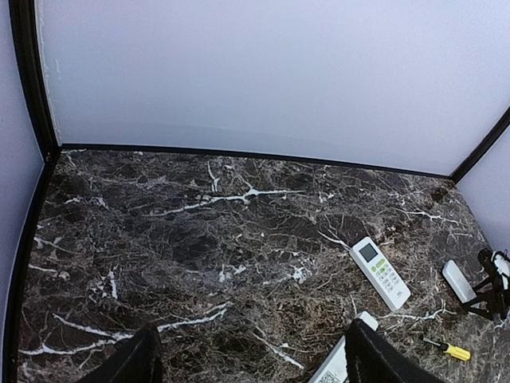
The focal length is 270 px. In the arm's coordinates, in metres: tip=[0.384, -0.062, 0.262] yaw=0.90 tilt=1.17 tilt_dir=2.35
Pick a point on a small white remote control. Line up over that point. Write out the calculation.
Small white remote control: at (367, 255)
Where the gripper would land: (195, 375)
Gap right in the image ~ 0.272 m
Gap up in the image ~ 0.191 m
Image right, in the arm's axes = (cos(yaw), sin(yaw)) = (cos(0.90), sin(0.90)) = (0.622, 0.783)
Image up, in the arm's axes = (-sin(yaw), cos(yaw)) = (-0.783, 0.622)
Move = gap right * image right + gap up * image up = 0.272 * (0.622, 0.783) + 0.191 * (-0.783, 0.622) = (0.020, 0.332) m
New position = tip + move = (0.384, -0.062) + (0.020, 0.332) = (0.404, 0.270) m
Distance to move = sqrt(0.020**2 + 0.332**2) = 0.333 m
Lined up before the move (within 0.02 m)? 0.333 >= 0.02, so no
